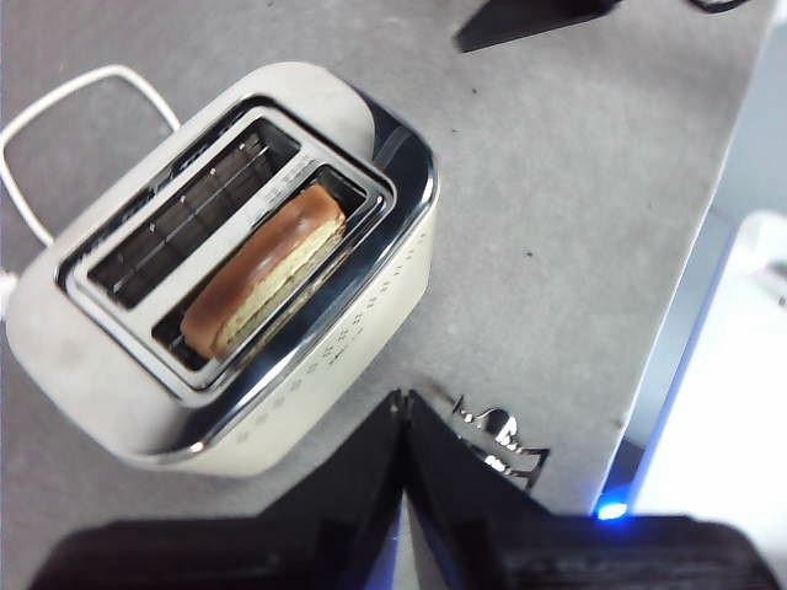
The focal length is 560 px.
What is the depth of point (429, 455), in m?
0.096
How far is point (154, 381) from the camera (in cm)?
29.0
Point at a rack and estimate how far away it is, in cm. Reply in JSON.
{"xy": [498, 435], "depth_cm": 46.3}
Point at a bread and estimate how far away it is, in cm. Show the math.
Position in the image: (264, 283)
Edges: (189, 345), (334, 201)
Apparent size = sqrt((334 - 189)**2 + (345 - 201)**2) = 204 px
Physical size ~ 10.4 cm
Depth = focal length * physical size / apparent size = 560 * 10.4 / 204 = 28.5 cm
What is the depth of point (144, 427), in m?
0.283
